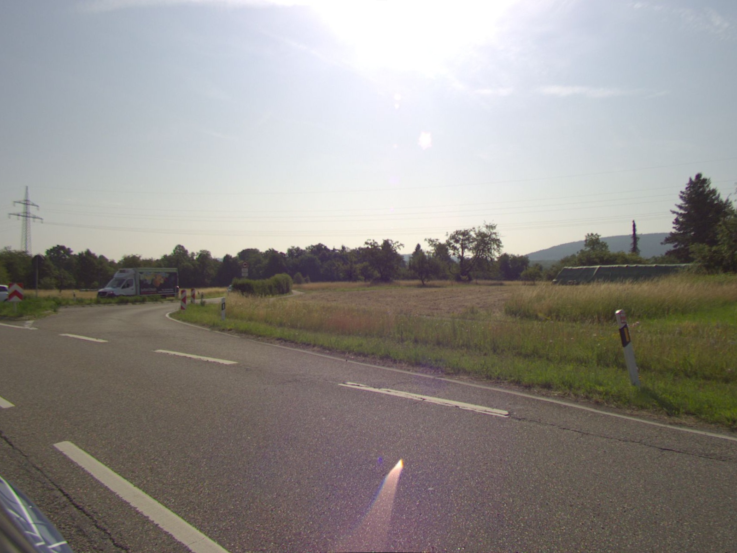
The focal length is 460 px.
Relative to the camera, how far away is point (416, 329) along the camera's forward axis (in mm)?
11525

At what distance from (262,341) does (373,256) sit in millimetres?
60942

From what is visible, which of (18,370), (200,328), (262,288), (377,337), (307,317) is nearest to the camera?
(18,370)

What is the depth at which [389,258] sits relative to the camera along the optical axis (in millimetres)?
72126

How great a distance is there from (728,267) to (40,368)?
39.9 m

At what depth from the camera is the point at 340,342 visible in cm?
1080

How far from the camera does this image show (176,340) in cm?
1221

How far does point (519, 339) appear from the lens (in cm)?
955

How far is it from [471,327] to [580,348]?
7.81ft

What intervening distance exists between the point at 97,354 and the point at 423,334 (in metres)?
7.14

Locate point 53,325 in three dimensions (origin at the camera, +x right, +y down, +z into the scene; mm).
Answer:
(-11941, 1784, 17880)

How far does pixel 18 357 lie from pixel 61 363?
1831mm

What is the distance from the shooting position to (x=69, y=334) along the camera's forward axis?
1395 cm

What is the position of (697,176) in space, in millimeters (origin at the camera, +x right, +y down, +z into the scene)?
(54538, -16143, 74114)

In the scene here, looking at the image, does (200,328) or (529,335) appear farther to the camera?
(200,328)

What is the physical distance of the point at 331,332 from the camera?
13861 mm

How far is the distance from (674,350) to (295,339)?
8.50m

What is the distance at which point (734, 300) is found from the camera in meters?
21.1

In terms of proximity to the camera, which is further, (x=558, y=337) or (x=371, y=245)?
(x=371, y=245)

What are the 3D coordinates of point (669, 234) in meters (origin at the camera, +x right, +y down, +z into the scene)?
(51.51, -6.96, 76.87)

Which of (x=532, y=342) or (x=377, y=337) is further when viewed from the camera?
(x=377, y=337)

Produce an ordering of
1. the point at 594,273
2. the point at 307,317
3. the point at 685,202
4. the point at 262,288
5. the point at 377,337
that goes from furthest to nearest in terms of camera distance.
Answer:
the point at 685,202
the point at 594,273
the point at 262,288
the point at 307,317
the point at 377,337

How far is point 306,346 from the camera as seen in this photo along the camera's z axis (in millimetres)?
11136
